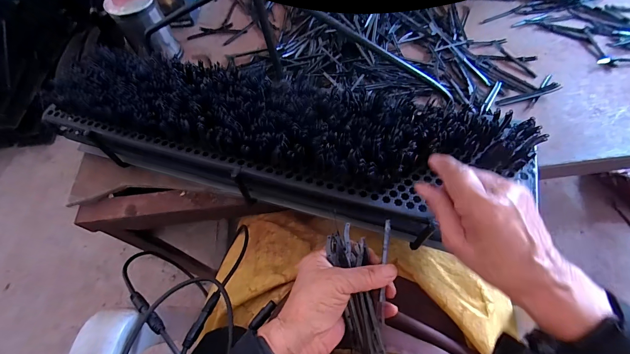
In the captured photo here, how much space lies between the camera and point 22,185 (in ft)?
3.54

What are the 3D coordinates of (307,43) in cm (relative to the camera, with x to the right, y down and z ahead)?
(-1.3, -23.4, 52.9)

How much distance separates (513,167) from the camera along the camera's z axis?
304 millimetres

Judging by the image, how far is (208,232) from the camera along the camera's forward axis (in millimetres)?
993

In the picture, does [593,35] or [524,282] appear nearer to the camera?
[524,282]

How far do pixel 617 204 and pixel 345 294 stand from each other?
1.06 meters

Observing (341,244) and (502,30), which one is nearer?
(341,244)

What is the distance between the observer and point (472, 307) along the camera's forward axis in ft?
1.10

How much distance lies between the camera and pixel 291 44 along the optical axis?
1.780 ft

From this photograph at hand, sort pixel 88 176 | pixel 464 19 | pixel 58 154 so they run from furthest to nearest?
pixel 58 154 → pixel 464 19 → pixel 88 176

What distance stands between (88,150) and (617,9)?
0.93m

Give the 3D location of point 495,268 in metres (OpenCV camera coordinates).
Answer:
(0.124, 0.063, 0.208)

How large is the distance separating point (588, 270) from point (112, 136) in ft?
3.64

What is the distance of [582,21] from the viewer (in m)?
0.53

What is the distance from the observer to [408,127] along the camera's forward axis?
11.98 inches

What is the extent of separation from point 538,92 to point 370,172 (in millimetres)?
358

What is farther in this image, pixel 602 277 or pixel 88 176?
pixel 602 277

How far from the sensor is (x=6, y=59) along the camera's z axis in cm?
105.0

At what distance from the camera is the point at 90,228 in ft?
1.49

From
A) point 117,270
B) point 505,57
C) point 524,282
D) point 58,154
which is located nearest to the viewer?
point 524,282

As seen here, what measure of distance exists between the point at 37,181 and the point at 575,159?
1489 mm

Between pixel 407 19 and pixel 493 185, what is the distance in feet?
1.50

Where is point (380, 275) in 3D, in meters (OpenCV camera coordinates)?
(0.058, 0.087, 0.267)
